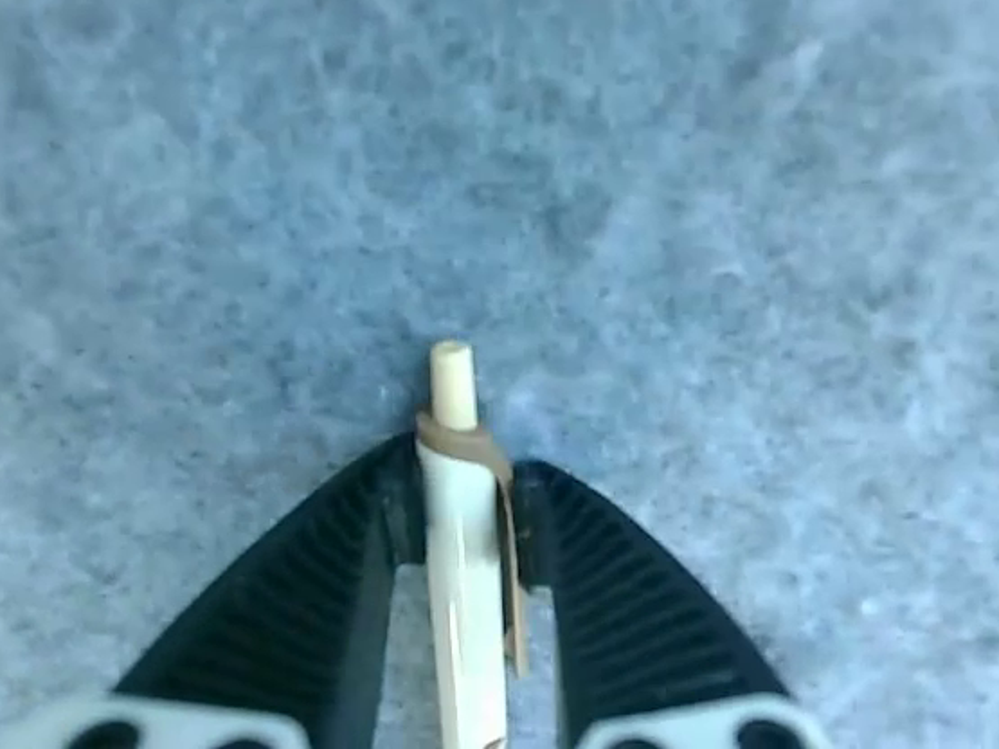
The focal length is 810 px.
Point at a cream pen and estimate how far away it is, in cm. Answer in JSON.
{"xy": [463, 605], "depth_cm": 11.5}
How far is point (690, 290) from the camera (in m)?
0.105
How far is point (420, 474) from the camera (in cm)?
11.0
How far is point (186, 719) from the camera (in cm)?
7.4
